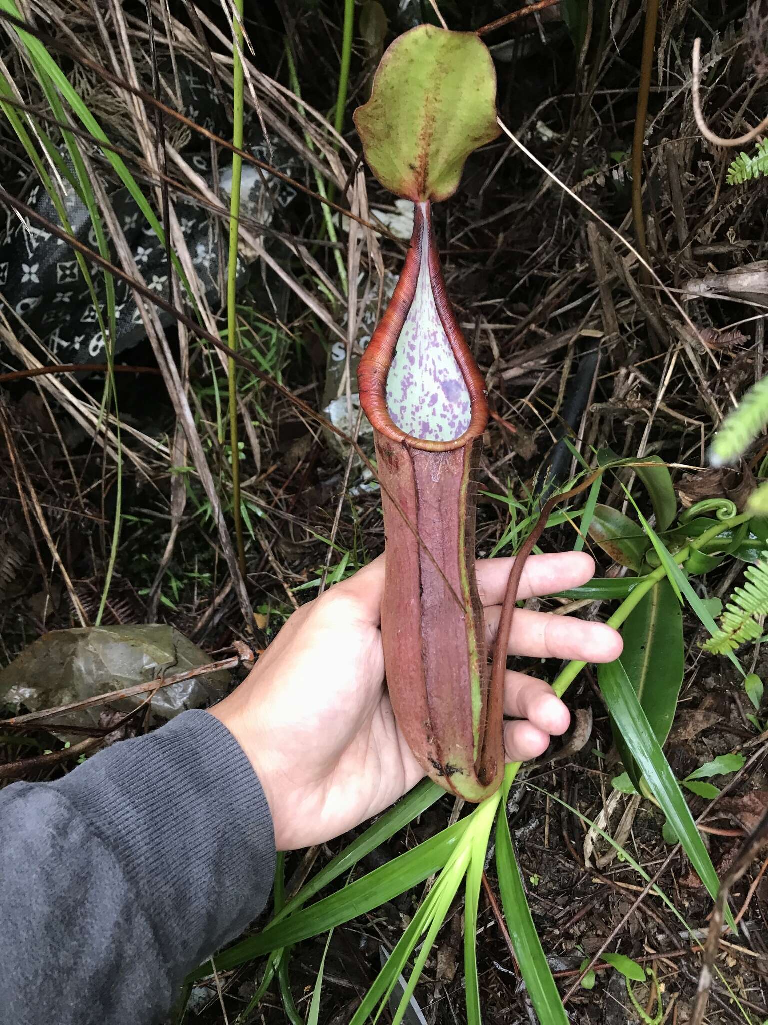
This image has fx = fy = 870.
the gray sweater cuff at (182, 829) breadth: 3.6 in
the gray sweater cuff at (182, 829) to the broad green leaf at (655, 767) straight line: 7.8 in
